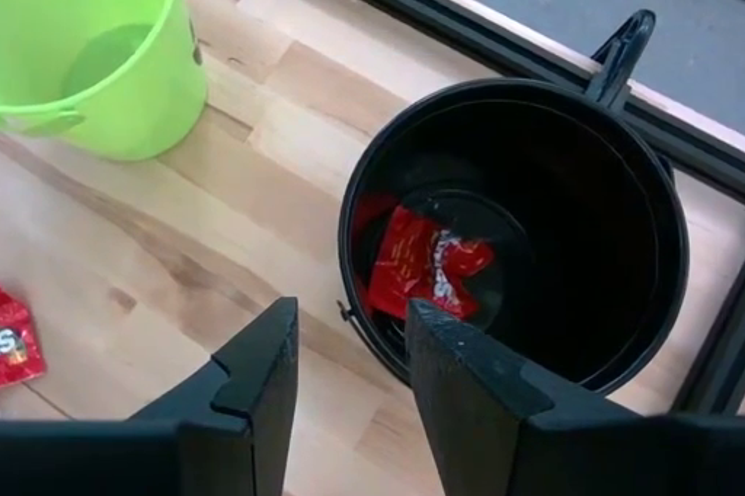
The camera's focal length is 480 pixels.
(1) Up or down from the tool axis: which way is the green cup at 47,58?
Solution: up
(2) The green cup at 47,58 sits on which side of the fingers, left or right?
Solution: left
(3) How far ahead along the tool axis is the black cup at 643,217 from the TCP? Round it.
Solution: 11 cm
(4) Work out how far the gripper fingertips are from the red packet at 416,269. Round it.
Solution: 19 cm
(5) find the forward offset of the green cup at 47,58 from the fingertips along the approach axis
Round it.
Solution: 26 cm
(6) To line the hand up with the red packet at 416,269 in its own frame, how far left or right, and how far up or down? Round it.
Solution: right 5 cm and down 6 cm
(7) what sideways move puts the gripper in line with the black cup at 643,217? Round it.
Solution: right 14 cm
